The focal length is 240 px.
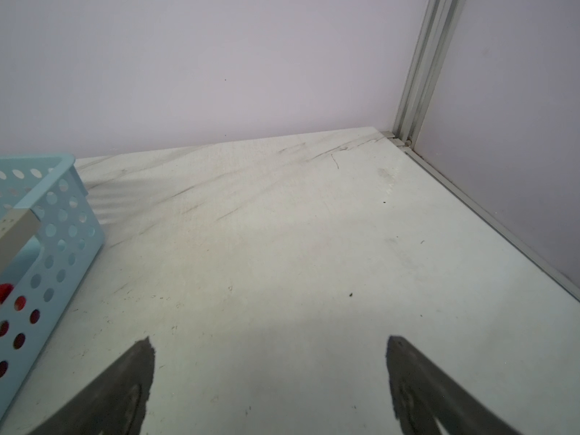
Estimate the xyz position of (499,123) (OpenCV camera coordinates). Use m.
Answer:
(0.248, -0.106, 0.316)

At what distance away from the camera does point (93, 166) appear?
12.74 inches

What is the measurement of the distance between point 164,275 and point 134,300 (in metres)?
0.028

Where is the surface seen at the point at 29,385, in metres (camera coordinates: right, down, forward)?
(-0.163, 0.098, 0.138)

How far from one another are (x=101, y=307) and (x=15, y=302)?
0.169 feet

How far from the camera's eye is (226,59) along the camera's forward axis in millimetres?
334

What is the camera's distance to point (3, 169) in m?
0.180

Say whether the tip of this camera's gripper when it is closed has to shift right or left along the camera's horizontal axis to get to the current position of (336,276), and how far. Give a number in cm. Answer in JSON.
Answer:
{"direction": "right", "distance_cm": 4.8}

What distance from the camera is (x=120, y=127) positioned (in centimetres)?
34.6

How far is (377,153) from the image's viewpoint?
0.374 metres

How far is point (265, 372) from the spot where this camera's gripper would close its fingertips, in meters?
0.075

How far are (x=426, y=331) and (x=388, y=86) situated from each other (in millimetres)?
362

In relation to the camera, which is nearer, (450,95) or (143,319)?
(143,319)

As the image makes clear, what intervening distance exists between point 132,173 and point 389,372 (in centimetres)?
35.2

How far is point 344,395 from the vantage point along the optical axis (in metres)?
0.152

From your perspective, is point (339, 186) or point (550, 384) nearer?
point (550, 384)

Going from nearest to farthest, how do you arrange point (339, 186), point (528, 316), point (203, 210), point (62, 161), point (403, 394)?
point (403, 394)
point (62, 161)
point (528, 316)
point (203, 210)
point (339, 186)

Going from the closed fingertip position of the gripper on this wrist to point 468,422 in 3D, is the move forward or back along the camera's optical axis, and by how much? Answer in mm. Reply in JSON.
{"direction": "back", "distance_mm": 31}

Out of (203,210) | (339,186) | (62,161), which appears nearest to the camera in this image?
(62,161)

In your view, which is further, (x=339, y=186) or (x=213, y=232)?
(x=339, y=186)

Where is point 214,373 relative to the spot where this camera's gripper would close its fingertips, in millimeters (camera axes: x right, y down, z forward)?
(-40, 44, 57)

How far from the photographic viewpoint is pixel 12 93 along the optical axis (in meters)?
0.291

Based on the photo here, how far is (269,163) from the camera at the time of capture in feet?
1.131

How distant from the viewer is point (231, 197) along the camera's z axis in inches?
11.23

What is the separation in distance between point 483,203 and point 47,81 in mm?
602

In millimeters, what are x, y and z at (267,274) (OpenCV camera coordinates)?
(-20, 46, 210)

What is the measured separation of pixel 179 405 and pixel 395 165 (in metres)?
0.340
